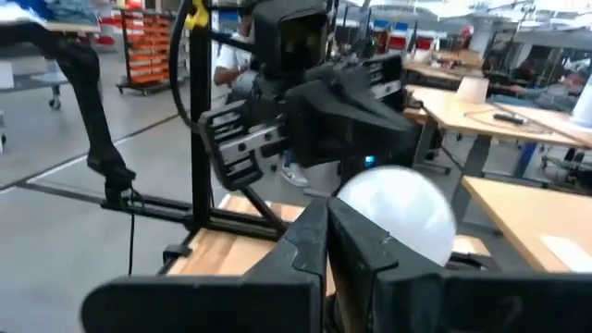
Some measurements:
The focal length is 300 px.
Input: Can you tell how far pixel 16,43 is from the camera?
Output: 55.2 cm.
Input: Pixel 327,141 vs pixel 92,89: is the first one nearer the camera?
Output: Yep.
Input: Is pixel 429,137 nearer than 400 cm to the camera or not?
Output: Yep.
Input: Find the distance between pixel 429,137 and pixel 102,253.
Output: 266.6 cm.
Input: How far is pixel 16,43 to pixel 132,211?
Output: 41.4 cm.
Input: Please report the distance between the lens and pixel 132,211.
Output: 75.9 cm.
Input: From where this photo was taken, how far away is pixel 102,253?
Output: 152.8 cm.
